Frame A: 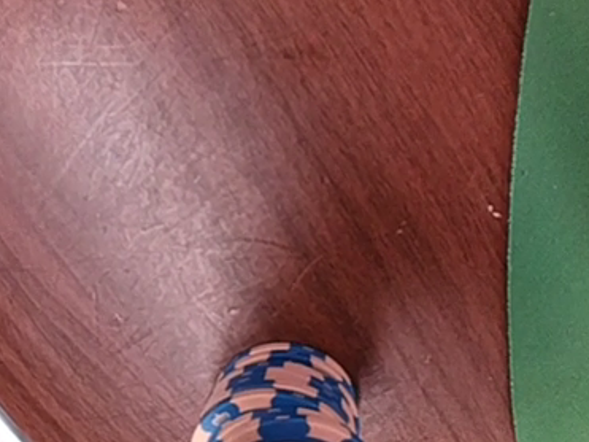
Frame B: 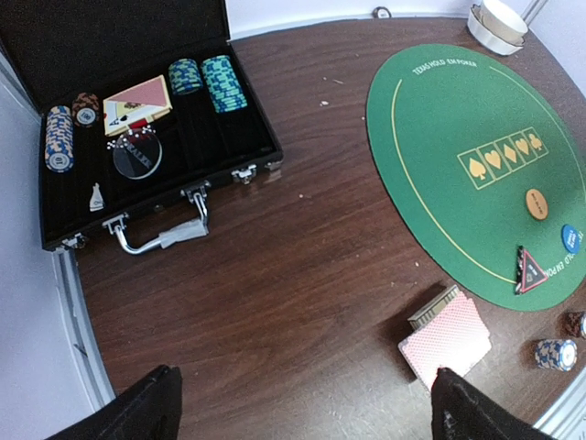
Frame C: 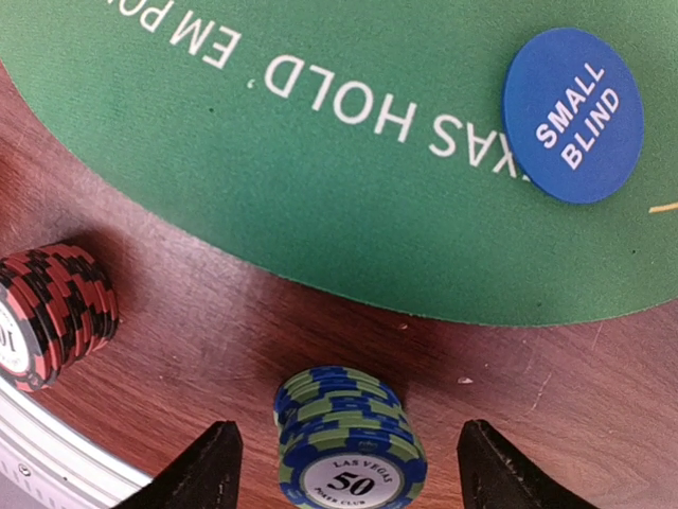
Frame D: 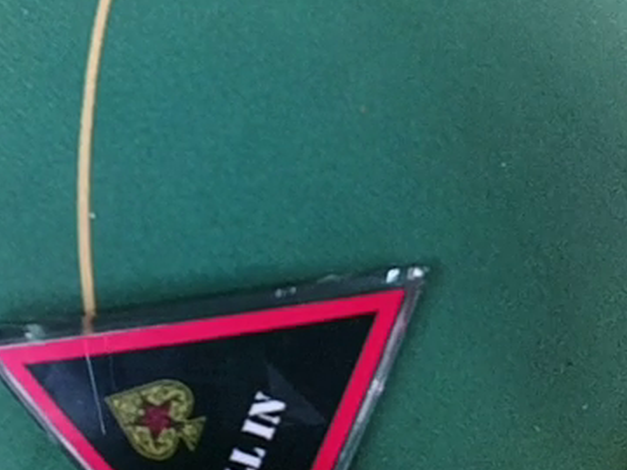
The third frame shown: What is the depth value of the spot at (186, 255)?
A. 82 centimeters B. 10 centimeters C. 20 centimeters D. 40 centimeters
B
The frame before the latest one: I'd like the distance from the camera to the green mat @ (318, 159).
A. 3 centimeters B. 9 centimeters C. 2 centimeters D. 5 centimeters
B
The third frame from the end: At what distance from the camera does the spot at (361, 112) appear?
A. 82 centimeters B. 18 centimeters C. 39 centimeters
C
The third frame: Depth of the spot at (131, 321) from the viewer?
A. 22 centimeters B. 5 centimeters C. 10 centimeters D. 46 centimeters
C
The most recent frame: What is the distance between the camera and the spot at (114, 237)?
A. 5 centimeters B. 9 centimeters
B
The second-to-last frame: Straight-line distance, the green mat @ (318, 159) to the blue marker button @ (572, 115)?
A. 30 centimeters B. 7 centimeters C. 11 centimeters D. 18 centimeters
B
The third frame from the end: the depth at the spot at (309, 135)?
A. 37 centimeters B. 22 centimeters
A
